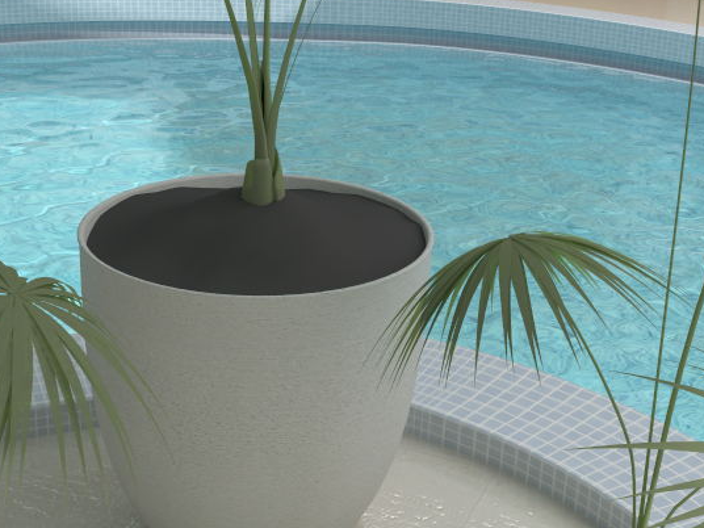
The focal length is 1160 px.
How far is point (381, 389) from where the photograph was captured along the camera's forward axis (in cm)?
213

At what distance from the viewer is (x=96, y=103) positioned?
254 inches

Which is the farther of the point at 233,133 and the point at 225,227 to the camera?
the point at 233,133

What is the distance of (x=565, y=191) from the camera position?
539cm

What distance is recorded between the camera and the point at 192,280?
204 cm

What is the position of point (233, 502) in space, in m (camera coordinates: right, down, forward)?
(-0.21, 0.42, 2.12)

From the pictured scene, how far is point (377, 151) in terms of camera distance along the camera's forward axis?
19.2 ft

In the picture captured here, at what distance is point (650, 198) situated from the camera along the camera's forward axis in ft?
17.5

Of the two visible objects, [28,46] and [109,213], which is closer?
[109,213]

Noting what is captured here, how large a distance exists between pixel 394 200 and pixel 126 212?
535 mm

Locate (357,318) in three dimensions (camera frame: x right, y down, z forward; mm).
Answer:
(11, 93, 2019)

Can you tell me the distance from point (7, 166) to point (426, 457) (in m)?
3.28

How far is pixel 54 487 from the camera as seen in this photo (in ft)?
8.44

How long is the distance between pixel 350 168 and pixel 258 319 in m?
3.65

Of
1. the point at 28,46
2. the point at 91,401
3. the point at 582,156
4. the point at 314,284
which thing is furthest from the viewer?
the point at 28,46

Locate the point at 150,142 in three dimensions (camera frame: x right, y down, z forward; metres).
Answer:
(-0.98, -0.60, 5.81)

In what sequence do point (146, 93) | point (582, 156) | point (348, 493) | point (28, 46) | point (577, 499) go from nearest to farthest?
point (348, 493), point (577, 499), point (582, 156), point (146, 93), point (28, 46)

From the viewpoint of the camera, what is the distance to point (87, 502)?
2.53m

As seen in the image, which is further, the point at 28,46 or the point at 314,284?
the point at 28,46

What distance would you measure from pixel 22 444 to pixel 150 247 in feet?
2.50

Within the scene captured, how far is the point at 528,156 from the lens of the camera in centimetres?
588

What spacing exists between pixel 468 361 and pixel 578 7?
6363 mm

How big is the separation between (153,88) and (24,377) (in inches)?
219
